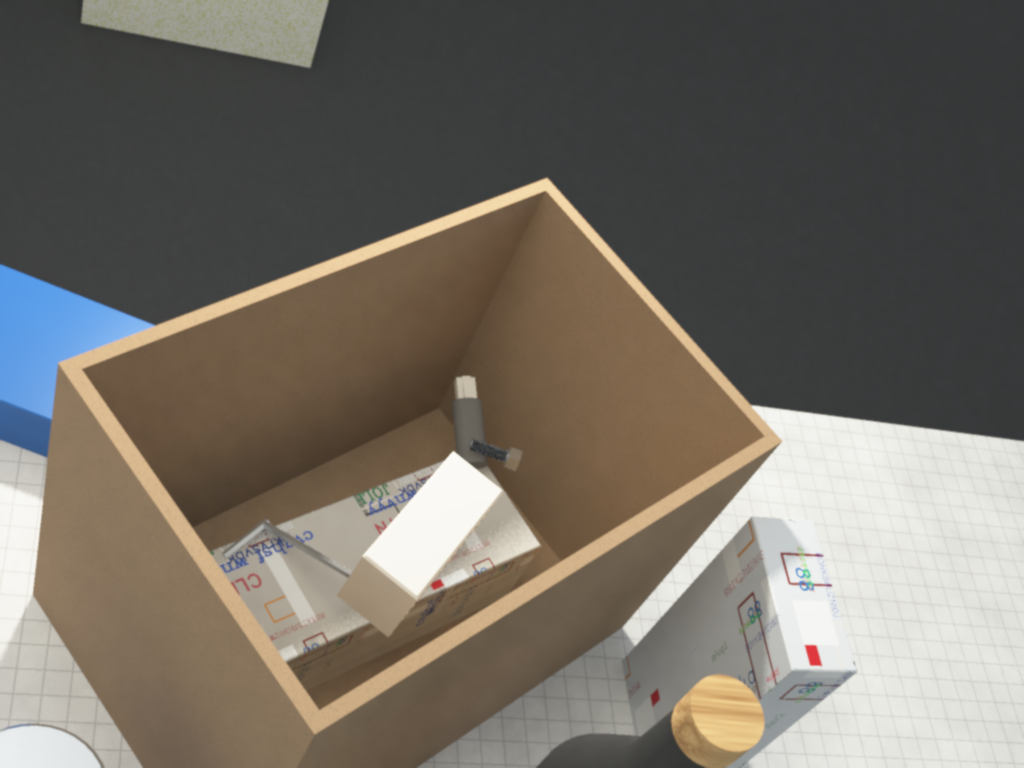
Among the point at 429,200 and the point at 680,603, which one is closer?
the point at 680,603

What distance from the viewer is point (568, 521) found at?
0.858m

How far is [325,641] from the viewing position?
71.9 centimetres

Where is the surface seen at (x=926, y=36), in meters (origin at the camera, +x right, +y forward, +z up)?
(0.840, 2.733, 0.704)

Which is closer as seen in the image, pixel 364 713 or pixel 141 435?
pixel 364 713

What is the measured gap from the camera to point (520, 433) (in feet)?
2.828

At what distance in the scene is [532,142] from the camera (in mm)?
2145

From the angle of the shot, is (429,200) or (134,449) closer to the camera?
(134,449)

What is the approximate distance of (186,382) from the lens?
663mm

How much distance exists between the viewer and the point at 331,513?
76.7 cm

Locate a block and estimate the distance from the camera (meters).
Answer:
[419, 544], 0.658 meters

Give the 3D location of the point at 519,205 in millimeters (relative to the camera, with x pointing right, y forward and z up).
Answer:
(4, 752, 99)

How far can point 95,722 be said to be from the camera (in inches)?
28.54

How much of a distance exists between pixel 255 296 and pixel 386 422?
245 mm

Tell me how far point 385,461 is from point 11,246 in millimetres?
1013

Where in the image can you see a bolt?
(507, 457)

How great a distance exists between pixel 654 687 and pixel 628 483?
0.406 feet

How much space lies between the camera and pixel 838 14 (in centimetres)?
267.3

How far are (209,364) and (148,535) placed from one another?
11.0 centimetres
